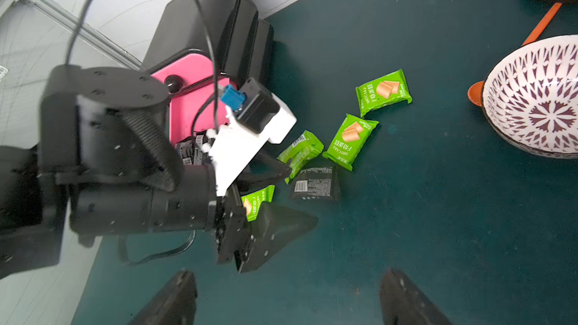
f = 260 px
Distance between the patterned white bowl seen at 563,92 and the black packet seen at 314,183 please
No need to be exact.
29 centimeters
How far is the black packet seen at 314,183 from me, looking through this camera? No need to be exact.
38 centimeters
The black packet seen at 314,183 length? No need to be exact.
8 centimeters
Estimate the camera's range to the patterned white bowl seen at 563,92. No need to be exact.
26 centimeters
